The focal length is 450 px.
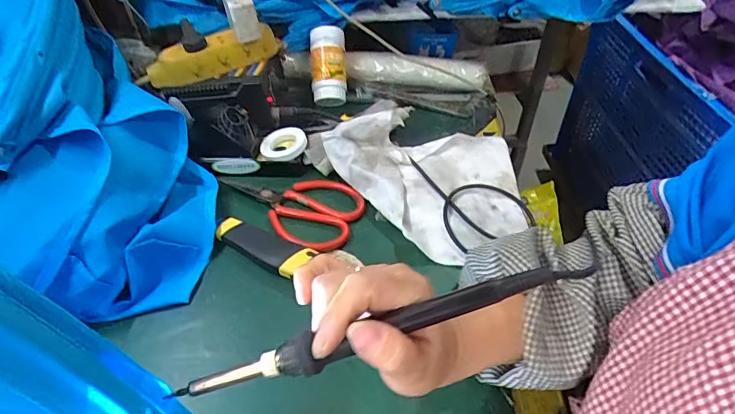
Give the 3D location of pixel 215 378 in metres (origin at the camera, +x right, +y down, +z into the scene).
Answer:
(-0.081, 0.092, 0.238)

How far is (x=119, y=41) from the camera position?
668 millimetres

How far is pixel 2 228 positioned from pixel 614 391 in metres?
0.476

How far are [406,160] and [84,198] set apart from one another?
0.353 m

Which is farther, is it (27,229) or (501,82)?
(501,82)

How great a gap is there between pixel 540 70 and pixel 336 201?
0.798 metres

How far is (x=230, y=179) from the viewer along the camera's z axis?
22.31 inches

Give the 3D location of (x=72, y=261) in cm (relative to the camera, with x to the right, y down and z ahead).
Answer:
(-26.5, 4.9, 40.0)

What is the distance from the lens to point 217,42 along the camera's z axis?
56.5cm

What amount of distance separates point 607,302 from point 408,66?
0.507m

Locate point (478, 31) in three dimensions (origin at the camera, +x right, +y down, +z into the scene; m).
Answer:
(0.271, -0.428, 1.085)

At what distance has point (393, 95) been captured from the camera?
27.51 inches

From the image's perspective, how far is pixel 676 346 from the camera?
223mm

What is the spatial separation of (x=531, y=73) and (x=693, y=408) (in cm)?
105.6

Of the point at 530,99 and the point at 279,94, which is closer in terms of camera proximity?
the point at 279,94

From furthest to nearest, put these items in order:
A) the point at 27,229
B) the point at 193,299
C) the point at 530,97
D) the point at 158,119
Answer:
the point at 530,97, the point at 158,119, the point at 193,299, the point at 27,229

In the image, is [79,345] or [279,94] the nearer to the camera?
[79,345]

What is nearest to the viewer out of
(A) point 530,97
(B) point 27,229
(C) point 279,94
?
(B) point 27,229

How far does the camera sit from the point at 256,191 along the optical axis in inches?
21.42

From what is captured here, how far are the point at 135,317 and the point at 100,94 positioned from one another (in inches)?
10.79

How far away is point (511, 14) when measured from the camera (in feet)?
2.364

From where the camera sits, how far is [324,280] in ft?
0.826

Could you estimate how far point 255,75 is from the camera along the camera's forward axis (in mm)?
599
